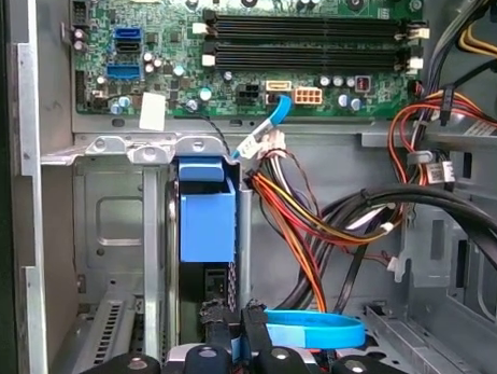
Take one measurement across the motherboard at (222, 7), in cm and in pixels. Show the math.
Physical size ≈ 24.7 cm
Endpoints: (72, 7), (422, 9)
Size in pixels = √((422 − 72)² + (9 − 7)²) = 350 px
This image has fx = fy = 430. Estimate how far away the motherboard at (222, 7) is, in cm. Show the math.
Distance = focal length × physical size / size in pixels = 430 × 24.7 / 350 = 30.3 cm
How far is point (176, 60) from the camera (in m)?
0.298
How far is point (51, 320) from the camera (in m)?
0.230
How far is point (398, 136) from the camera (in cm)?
30.4
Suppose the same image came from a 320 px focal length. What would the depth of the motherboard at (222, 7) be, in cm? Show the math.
Distance = focal length × physical size / size in pixels = 320 × 24.7 / 350 = 22.6 cm
